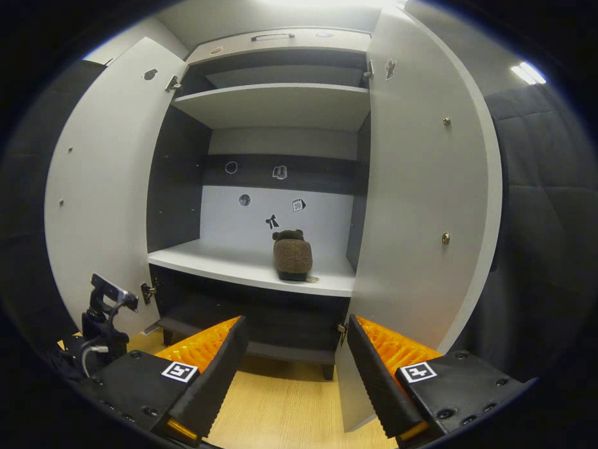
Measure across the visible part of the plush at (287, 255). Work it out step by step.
Physical size: about 7.0 cm
Endpoints: (274, 257), (311, 254)
Size in the image = sqrt((311 - 274)^2 + (257 - 254)^2) = 37 px
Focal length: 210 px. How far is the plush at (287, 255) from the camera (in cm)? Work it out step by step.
Depth = focal length * physical size / size in the image = 210 * 7.0 / 37 = 39.7 cm
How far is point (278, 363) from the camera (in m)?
0.444
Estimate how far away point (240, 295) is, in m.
0.616
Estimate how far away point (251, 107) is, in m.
0.420
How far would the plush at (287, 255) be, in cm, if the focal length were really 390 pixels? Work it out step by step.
Depth = focal length * physical size / size in the image = 390 * 7.0 / 37 = 73.8 cm
